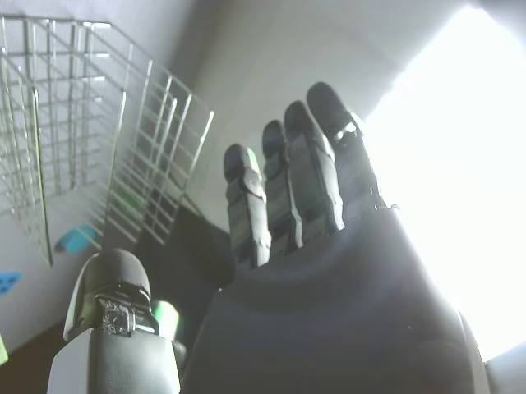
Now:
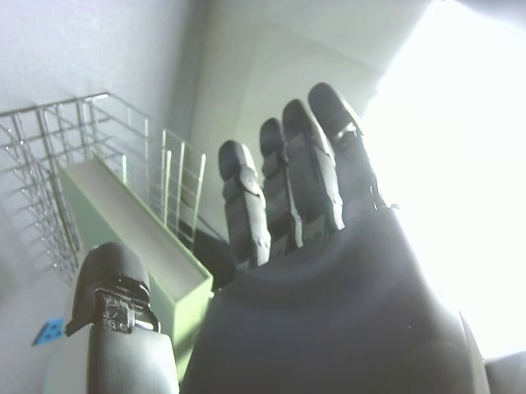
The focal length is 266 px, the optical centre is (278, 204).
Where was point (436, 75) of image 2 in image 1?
[451, 83]
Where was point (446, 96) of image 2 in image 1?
[456, 105]
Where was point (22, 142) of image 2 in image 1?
[2, 56]
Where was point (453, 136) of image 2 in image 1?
[453, 146]
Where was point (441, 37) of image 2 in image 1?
[464, 45]
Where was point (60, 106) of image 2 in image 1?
[53, 23]
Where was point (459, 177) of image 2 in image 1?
[450, 188]
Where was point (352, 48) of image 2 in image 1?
[377, 36]
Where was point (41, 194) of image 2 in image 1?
[12, 123]
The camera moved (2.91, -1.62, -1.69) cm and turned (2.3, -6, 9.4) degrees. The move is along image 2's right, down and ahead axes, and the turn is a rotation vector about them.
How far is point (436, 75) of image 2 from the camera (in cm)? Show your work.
In image 1: (451, 83)
Lens distortion: small
With the camera's turn undone = (451, 83) rotated by (-2.3, 6, -9.4) degrees = (466, 57)
Shift in x = 466 - 436 = 30 px
Pixels from centre = 466 - 278 = 188 px
Depth = (focal length × move right - pixels from centre × move ahead) / shift = (266 × 2.91 - 188 × (-1.69)) / 30 = (774.06 - (-317.72)) / 30 = 1091.78 / 30 = 36.4 cm
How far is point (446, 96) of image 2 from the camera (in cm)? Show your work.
In image 1: (456, 105)
Lens distortion: small
With the camera's turn undone = (456, 105) rotated by (-2.3, 6, -9.4) degrees = (476, 78)
Shift in x = 476 - 446 = 30 px
Pixels from centre = 476 - 278 = 198 px
Depth = (focal length × move right - pixels from centre × move ahead) / shift = (266 × 2.91 - 198 × (-1.69)) / 30 = (774.06 - (-334.62)) / 30 = 1108.68 / 30 = 37.0 cm
